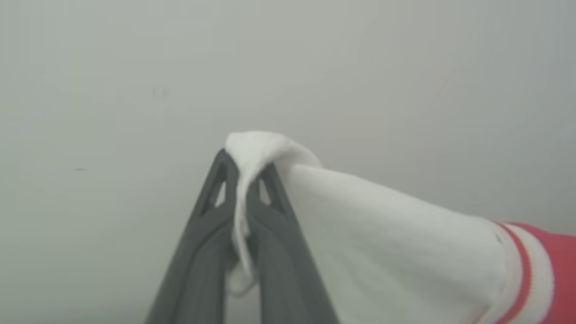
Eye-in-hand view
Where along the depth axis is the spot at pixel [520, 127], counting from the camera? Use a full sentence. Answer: The spot at pixel [520, 127] lies at roughly 56.4 cm from the camera.
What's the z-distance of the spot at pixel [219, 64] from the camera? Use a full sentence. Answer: Along the camera's viewing axis, the spot at pixel [219, 64] is 41.7 cm out.
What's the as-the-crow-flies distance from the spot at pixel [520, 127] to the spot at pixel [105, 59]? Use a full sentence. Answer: In the real scene, the spot at pixel [520, 127] and the spot at pixel [105, 59] are separated by 57.7 cm, point to point.
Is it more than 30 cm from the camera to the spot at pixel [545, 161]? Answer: Yes.
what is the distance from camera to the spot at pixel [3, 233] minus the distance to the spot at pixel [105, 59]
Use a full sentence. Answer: Along the optical axis, the spot at pixel [3, 233] is offset behind the spot at pixel [105, 59] by 6.5 cm.
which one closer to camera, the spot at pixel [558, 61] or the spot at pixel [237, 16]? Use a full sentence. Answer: Looking at the spot at pixel [558, 61] and the spot at pixel [237, 16], the camera sits closer to the spot at pixel [237, 16].
